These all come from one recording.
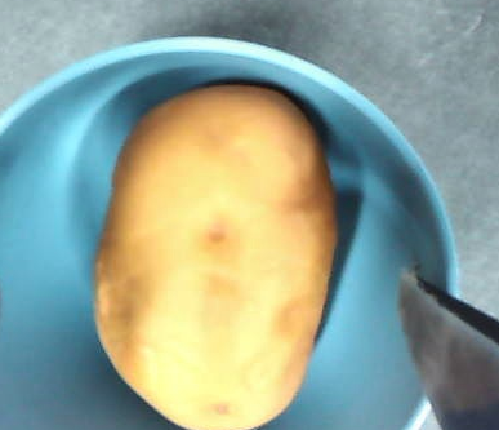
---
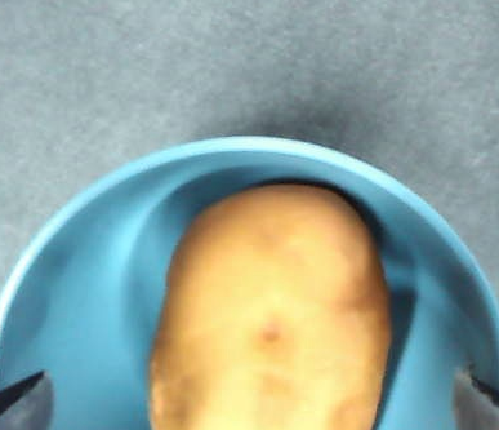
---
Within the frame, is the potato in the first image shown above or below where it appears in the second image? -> above
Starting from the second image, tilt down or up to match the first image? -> down
